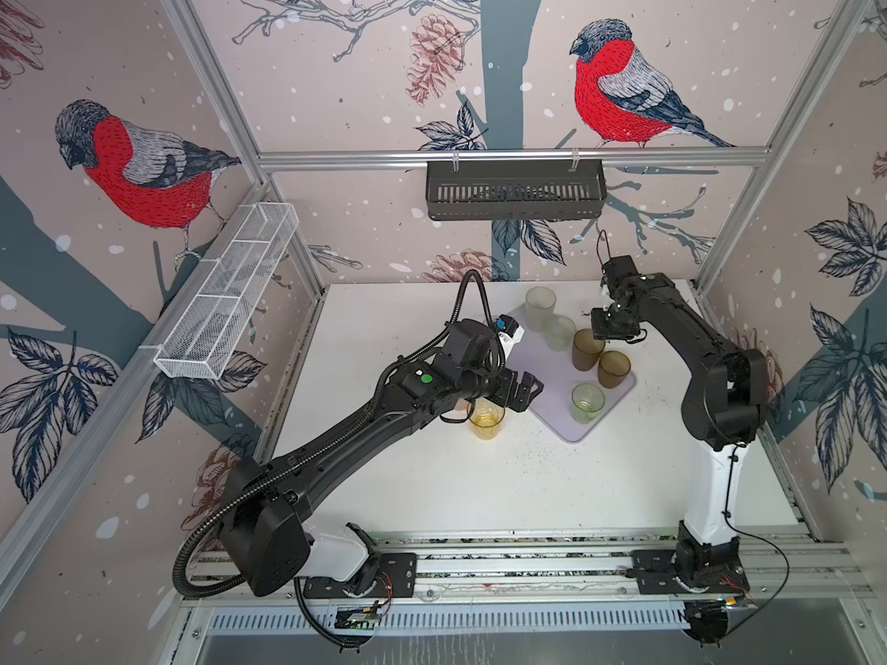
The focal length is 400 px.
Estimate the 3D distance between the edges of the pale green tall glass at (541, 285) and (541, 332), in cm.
12.8
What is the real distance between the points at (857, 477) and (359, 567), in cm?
89.0
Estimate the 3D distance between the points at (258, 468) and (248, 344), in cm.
61.8
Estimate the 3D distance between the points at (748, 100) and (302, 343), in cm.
125.7
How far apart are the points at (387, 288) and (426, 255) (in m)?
0.159
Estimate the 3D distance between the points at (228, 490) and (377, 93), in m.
0.800
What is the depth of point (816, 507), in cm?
84.4
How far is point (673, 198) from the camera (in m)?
1.056
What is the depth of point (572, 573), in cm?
75.5
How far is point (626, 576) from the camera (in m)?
0.732
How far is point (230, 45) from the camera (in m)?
0.777
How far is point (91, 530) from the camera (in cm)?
58.1
